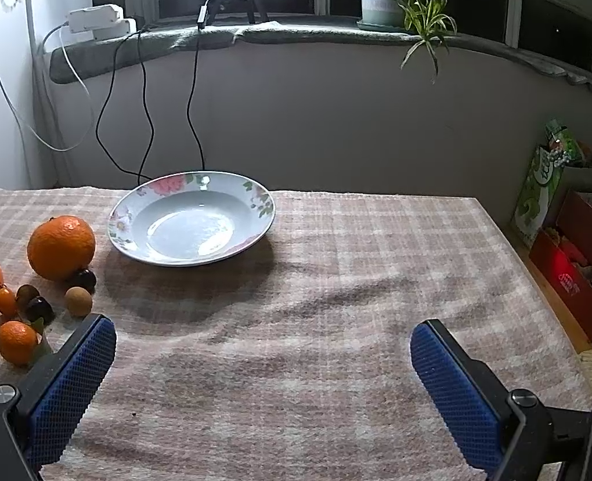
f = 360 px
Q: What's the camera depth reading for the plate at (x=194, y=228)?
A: 386 mm
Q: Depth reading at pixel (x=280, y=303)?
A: 310 mm
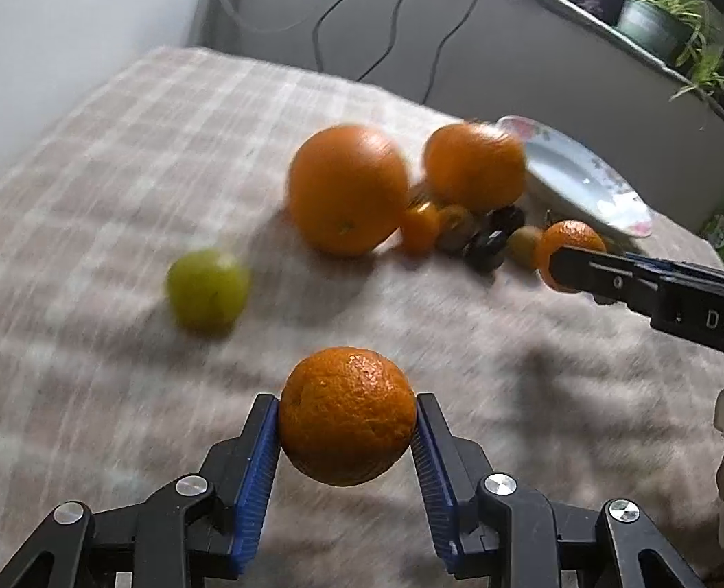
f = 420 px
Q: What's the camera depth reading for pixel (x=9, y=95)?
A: 189 mm
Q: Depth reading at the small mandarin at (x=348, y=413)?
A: 99 mm
